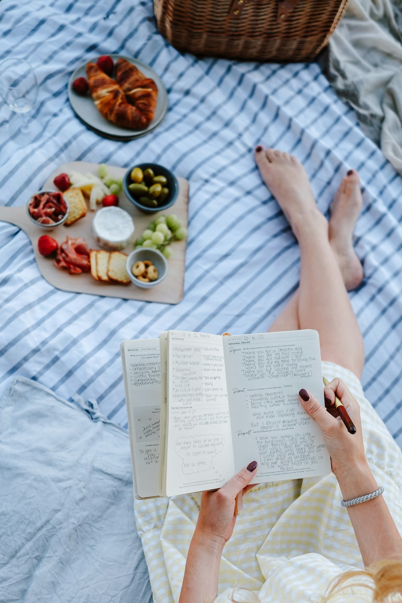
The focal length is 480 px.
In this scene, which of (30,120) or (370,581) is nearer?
(370,581)

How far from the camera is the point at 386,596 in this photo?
23.0 inches

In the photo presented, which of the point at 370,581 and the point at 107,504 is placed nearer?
the point at 370,581

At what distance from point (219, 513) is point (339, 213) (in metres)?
0.94

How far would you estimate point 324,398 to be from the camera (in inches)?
32.7

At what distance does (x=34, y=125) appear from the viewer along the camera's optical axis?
1320 millimetres

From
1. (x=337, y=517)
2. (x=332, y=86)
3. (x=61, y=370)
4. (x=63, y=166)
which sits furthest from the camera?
(x=332, y=86)

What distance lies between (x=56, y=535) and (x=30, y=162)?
894 millimetres

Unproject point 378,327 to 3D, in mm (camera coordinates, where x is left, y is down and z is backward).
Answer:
(-473, 68, -1277)

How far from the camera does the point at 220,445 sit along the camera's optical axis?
743 millimetres

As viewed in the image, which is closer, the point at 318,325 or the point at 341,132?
the point at 318,325

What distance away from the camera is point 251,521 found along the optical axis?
92cm

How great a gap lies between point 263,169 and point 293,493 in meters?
0.90

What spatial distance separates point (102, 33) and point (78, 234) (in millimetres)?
671

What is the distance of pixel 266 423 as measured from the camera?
79 centimetres

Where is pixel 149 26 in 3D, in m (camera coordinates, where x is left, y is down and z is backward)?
(0.16, -0.85, -1.47)

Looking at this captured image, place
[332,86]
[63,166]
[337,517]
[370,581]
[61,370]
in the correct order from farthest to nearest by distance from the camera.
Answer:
[332,86] > [63,166] > [61,370] > [337,517] > [370,581]

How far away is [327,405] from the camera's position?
0.84 m

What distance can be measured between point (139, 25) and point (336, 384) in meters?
1.24

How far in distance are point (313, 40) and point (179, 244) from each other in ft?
2.66

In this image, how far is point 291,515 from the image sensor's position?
2.98 feet

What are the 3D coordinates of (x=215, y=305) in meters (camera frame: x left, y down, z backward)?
(-0.04, 0.01, -1.26)

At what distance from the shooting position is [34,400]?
1.02 meters
